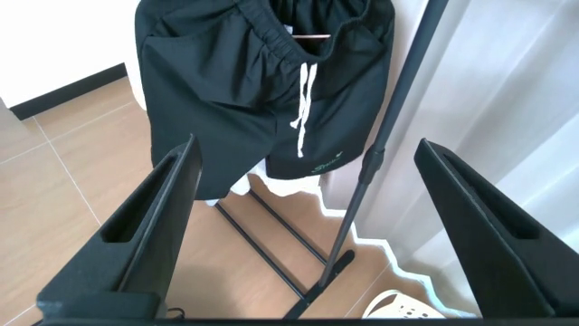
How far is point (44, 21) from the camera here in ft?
4.637

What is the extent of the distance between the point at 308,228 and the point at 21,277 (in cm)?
110.6

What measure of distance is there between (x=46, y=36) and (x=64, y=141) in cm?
54.4

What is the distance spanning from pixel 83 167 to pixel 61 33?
2.431 ft

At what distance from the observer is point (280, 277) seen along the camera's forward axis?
116.0 cm

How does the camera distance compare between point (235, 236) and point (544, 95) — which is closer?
point (544, 95)

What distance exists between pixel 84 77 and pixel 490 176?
80.38 inches

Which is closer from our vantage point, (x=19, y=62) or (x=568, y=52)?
(x=568, y=52)

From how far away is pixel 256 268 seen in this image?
1.183m

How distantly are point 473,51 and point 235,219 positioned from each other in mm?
1059

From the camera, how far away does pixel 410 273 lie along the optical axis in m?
1.174

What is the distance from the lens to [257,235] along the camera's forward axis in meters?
1.257

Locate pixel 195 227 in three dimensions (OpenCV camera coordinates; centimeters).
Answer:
(-40.4, 27.7, 126.3)

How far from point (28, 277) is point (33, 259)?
2.74 inches

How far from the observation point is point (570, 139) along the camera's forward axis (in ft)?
1.705

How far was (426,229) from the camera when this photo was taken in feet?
3.179

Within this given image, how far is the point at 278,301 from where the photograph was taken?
1.115 m

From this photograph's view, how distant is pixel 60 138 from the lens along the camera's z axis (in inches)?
58.10

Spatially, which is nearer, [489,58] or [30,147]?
[489,58]

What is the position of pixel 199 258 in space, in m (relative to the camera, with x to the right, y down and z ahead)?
(-0.365, 0.386, 1.185)

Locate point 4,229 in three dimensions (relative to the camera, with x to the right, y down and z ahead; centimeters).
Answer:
(-115.4, 26.6, 116.0)
